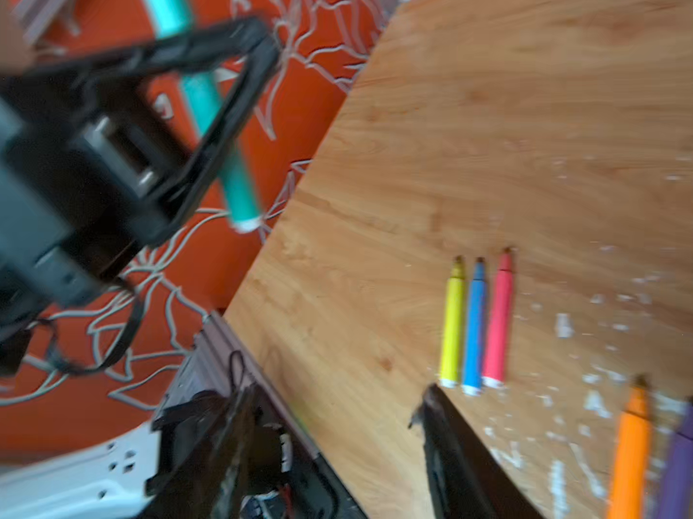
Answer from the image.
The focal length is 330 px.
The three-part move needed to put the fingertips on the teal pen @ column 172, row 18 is 57 millimetres to the left, 95 millimetres up and 73 millimetres forward.
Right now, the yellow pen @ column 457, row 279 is 279 millimetres from the gripper tips.
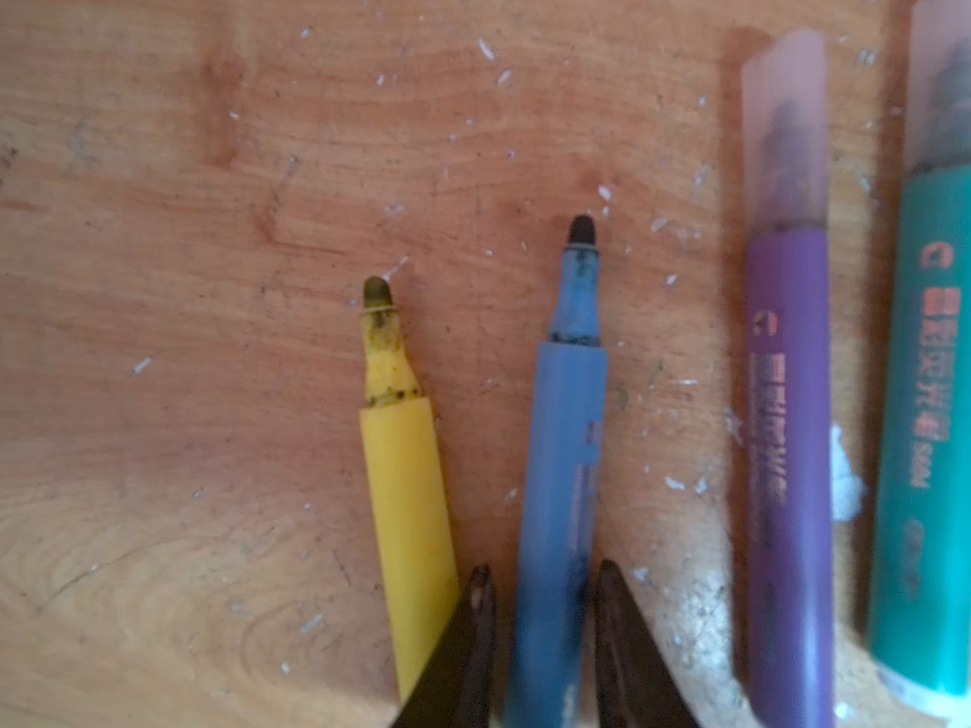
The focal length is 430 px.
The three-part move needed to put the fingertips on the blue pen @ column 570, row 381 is 8 millimetres to the right, 42 millimetres up and 12 millimetres forward.
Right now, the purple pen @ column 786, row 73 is 114 millimetres from the gripper tips.
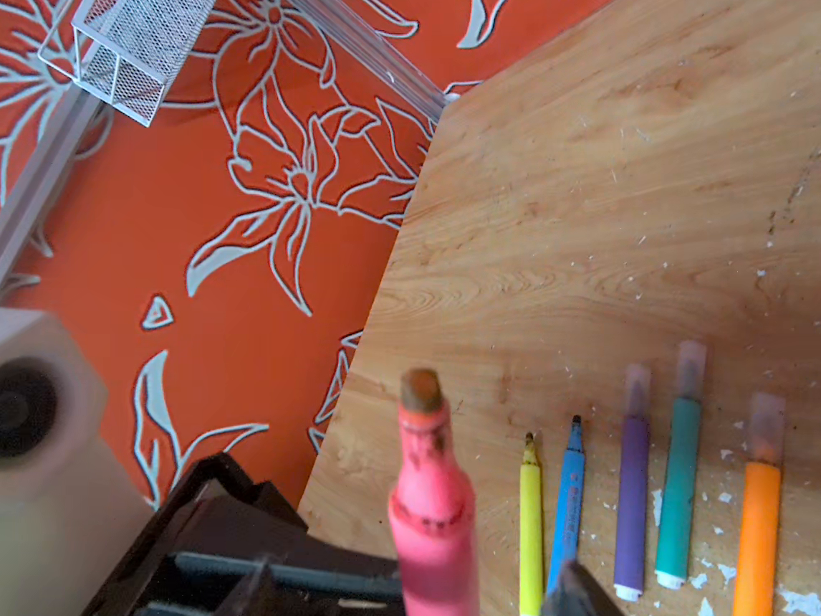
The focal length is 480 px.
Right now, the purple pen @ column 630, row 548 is 243 millimetres from the gripper tips.
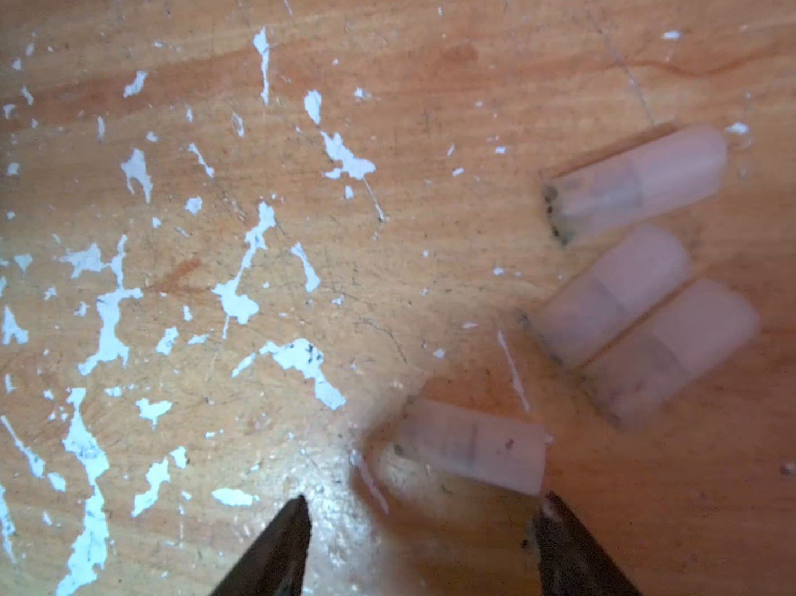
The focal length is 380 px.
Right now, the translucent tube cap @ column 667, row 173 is 95 millimetres from the gripper tips.
